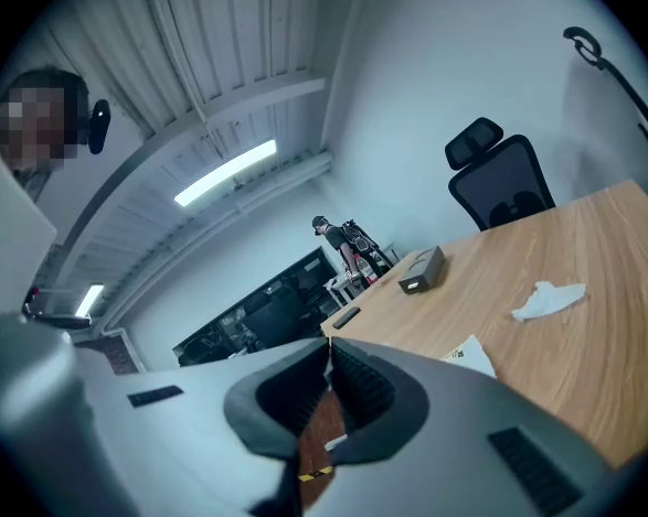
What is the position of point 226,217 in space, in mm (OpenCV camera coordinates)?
(-1450, -606, 2260)

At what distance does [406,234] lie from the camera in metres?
2.051

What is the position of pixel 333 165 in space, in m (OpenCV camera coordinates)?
(0.161, -1.574, 2.605)

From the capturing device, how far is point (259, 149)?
1.503 m

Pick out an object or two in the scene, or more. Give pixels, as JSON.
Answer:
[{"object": "crumpled white wipe", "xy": [548, 300]}]

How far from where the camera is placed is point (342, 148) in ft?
6.968

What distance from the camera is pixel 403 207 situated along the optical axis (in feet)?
6.052

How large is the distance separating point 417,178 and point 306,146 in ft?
7.163

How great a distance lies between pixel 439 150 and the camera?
1.075 m

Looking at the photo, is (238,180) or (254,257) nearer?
(238,180)

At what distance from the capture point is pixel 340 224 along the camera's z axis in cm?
313.5

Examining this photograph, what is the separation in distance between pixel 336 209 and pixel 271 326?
7.718ft

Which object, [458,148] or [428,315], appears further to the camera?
[458,148]

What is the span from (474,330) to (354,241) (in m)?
1.426

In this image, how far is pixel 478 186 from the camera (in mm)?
662

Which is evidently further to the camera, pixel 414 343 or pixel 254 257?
pixel 254 257

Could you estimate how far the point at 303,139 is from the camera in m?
2.516

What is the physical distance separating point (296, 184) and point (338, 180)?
735 millimetres
